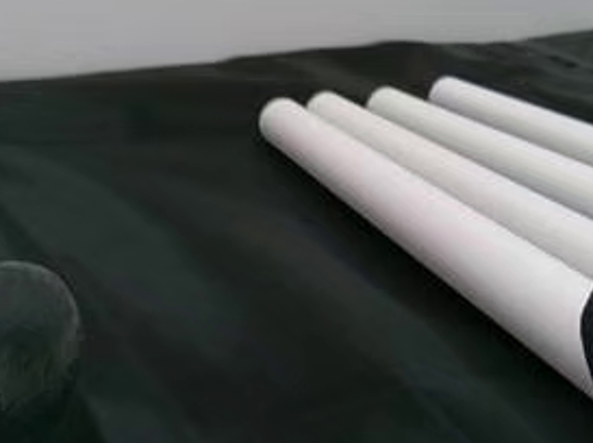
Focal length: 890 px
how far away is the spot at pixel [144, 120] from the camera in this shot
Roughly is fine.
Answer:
I'd say 48 cm.
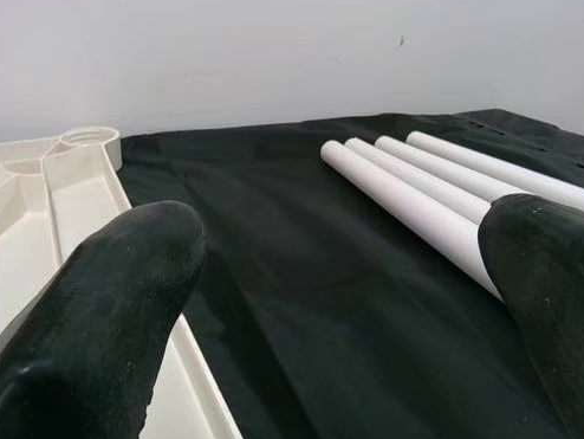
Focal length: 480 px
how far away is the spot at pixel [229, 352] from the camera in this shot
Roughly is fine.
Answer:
I'd say 28 cm.
